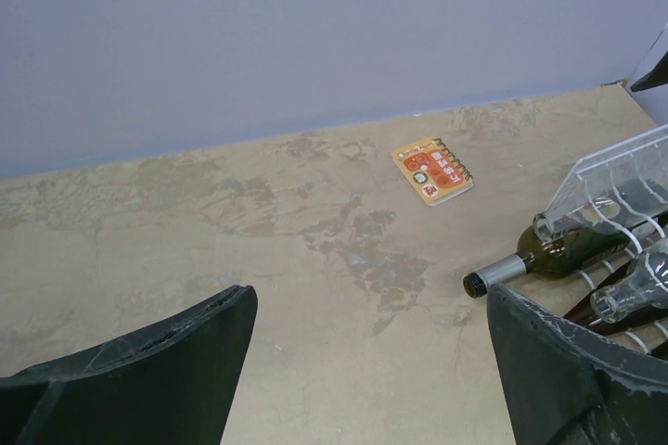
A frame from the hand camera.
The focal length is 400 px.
Along the tool axis, the dark green wine bottle at (x=559, y=250) sits beyond the tool tip by 20.3 centimeters.
The dark green wine bottle at (x=559, y=250) is positioned to the gripper's right.
